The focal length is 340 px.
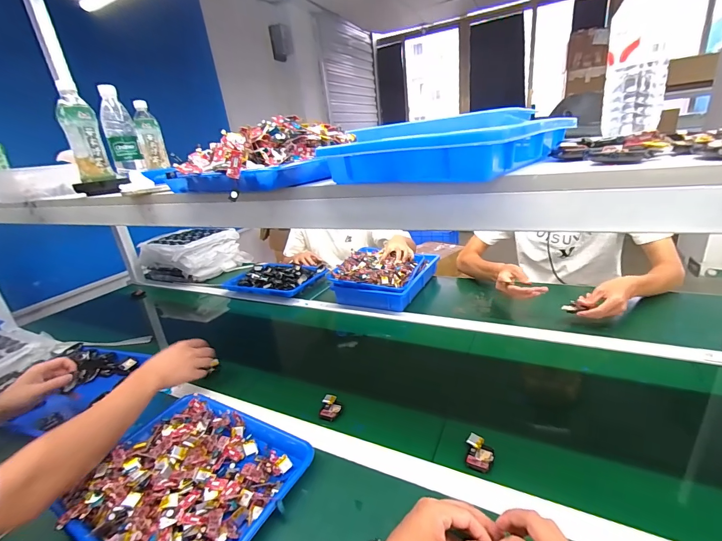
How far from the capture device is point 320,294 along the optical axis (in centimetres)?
115.3

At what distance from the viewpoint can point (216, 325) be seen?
1.820 m

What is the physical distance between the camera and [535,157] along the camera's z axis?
1.211ft

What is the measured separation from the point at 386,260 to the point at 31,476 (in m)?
0.879

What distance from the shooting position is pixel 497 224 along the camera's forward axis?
13.91 inches

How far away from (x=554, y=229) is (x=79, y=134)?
831 millimetres

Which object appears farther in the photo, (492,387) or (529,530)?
(492,387)

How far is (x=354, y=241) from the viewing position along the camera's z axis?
1399 millimetres

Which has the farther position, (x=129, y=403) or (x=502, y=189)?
(x=129, y=403)

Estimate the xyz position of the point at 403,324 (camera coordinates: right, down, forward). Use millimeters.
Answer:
(157, 197, 1236)

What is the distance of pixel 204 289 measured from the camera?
1.223m

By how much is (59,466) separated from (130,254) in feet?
3.666

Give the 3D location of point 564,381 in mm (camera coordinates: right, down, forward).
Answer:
(660, 360, 1096)

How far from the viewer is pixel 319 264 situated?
1.283 meters

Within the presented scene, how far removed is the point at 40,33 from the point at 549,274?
1696 mm

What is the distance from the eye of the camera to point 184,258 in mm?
1264

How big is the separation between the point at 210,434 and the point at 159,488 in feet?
0.346

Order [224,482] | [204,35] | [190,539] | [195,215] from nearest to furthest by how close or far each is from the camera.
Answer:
[190,539] → [224,482] → [195,215] → [204,35]

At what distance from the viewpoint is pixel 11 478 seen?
0.407 meters

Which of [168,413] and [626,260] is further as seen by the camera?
[626,260]

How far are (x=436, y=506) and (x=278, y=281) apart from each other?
87.4 cm

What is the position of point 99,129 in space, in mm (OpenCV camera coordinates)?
(-538, -292, 716)

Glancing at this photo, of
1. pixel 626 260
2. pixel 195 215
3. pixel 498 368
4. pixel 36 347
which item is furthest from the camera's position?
pixel 498 368
